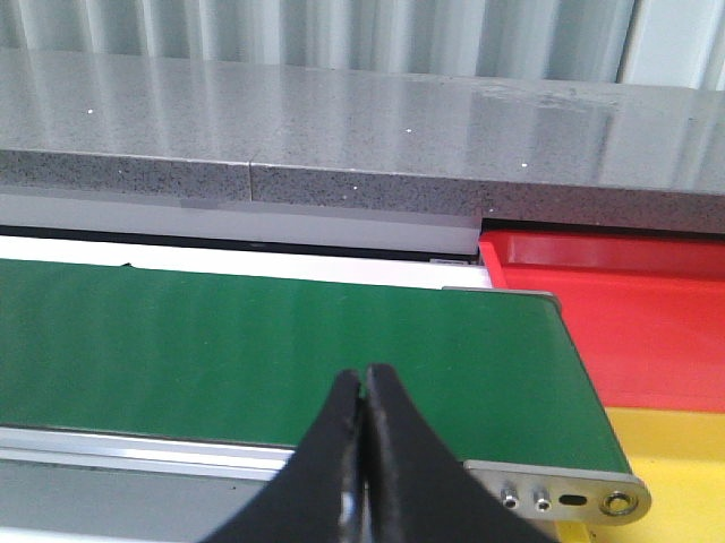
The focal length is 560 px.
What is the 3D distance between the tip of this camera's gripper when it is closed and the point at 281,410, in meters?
0.163

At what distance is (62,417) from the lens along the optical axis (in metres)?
0.261

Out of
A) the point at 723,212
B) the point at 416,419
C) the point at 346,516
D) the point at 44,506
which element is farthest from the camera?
the point at 723,212

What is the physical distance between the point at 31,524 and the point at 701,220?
0.547 meters

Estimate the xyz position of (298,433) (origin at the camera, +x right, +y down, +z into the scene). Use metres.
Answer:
(-0.028, 0.080, 0.256)

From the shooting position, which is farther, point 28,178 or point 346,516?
point 28,178

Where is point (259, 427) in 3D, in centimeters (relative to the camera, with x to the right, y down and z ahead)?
(-4.6, 7.8, 26.0)

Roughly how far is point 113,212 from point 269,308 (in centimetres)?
30.3

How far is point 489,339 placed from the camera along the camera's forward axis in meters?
0.326

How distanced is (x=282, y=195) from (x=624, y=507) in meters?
0.379

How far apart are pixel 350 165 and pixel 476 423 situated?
0.314 metres

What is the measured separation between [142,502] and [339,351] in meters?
0.121

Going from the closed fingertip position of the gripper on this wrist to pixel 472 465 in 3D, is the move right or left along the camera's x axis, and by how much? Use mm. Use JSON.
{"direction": "right", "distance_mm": 46}

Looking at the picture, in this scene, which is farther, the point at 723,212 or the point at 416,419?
the point at 723,212

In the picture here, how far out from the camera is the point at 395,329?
0.331 metres

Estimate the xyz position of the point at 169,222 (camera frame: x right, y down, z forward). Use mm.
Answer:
(-193, -37, 572)

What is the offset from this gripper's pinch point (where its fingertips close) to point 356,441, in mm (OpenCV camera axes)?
(-3, -3, -29)

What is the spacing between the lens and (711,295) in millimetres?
515

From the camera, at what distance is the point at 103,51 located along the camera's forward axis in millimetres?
989

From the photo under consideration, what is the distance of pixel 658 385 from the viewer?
15.66 inches

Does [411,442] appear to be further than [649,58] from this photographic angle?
No

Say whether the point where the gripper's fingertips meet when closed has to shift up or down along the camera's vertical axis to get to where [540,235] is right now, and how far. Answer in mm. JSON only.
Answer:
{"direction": "up", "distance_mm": 54}

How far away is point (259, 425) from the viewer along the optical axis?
26.0 cm

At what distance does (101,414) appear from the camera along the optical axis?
0.264 m

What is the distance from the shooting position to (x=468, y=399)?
0.280m

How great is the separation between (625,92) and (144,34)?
2.655ft

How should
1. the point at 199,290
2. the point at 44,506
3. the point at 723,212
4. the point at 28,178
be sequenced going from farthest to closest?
the point at 28,178 > the point at 723,212 > the point at 199,290 > the point at 44,506
